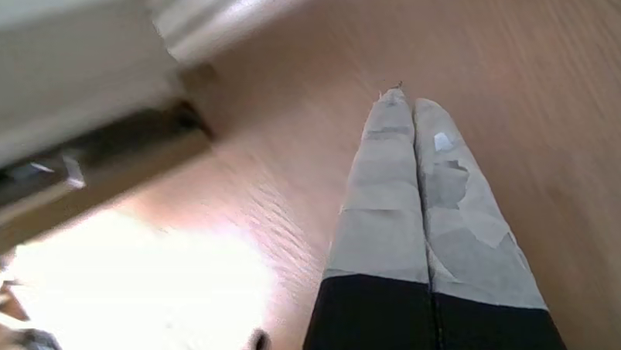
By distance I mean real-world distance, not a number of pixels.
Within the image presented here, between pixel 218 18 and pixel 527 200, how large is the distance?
0.414 meters

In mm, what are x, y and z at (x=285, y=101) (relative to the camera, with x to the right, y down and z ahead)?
(-32, -98, 667)

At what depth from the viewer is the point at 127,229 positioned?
1.255 metres

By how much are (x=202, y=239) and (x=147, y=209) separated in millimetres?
176

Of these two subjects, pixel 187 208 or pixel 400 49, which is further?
pixel 187 208

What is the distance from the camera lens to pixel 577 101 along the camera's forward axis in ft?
1.331

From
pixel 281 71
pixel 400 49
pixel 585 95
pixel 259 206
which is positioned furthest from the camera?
pixel 259 206

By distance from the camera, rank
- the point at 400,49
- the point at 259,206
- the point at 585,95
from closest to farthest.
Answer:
the point at 585,95 → the point at 400,49 → the point at 259,206

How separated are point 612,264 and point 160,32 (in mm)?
598

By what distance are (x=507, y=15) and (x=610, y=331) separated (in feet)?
1.102

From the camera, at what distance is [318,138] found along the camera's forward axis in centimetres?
65.7

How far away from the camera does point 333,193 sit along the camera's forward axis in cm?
69.2

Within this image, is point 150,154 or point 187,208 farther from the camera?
point 187,208

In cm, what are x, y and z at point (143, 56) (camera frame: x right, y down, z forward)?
(-21.7, -15.6, 66.8)

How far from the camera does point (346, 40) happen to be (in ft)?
1.804

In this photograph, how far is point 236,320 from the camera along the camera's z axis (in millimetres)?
1091

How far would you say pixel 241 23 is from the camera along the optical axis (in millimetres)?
624

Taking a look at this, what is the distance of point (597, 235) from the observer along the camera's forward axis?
1.474ft

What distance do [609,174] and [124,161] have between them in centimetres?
63.1

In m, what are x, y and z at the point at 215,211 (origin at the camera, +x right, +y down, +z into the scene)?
(-0.171, 0.064, 0.939)

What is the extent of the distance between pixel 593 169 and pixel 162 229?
2.999 feet

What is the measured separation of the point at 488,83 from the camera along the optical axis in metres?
0.456

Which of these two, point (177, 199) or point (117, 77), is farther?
point (177, 199)
